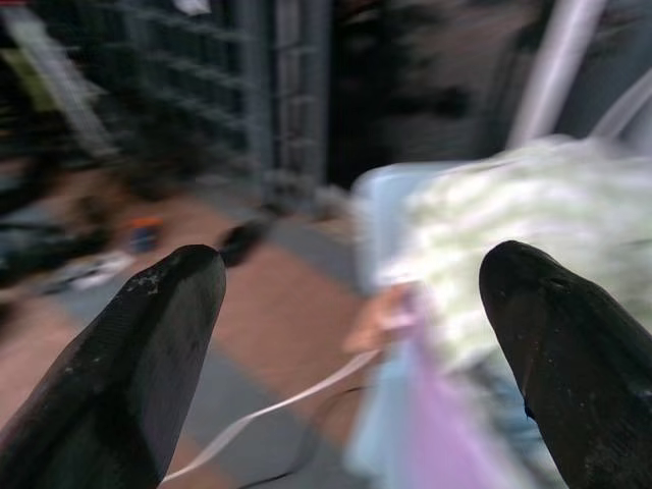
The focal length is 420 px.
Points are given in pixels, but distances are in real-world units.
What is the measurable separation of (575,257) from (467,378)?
0.11 m

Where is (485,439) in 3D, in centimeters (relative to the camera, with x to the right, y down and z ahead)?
(10.4, 13.1, 27.2)

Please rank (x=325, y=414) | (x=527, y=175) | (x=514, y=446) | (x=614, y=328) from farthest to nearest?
(x=325, y=414) → (x=527, y=175) → (x=514, y=446) → (x=614, y=328)

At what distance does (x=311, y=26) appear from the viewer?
1.02m

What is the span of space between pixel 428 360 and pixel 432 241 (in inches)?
4.01

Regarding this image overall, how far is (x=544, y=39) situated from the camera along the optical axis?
2.954 ft

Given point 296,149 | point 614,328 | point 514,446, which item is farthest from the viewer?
point 296,149

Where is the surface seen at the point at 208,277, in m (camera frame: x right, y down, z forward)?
(-0.026, 0.007, 0.090)

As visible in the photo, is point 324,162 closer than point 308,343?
No

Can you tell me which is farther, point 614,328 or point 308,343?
point 308,343

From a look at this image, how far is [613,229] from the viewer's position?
0.908 feet

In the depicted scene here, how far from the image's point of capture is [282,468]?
2.784 ft

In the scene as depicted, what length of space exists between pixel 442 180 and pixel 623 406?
1.153ft

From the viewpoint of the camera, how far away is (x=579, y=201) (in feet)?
0.97

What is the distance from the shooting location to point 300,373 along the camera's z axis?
0.97m

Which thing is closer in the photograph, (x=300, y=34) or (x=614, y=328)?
(x=614, y=328)

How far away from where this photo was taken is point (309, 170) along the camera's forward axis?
1.25m

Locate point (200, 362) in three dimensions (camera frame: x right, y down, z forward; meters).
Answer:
(-0.028, 0.026, 0.090)

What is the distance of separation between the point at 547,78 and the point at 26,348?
1392 mm

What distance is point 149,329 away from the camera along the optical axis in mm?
64

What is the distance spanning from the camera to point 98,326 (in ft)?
0.21

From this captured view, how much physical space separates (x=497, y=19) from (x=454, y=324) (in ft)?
2.92
